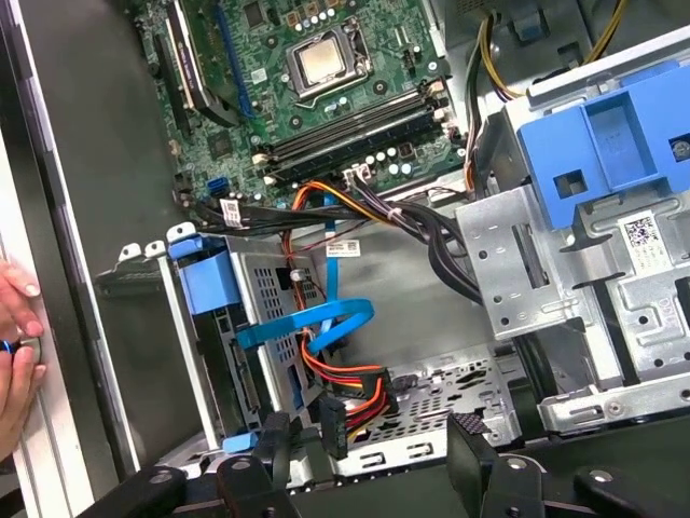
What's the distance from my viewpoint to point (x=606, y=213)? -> around 174 millimeters
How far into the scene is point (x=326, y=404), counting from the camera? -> around 189 millimeters
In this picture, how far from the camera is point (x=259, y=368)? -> around 231 millimeters
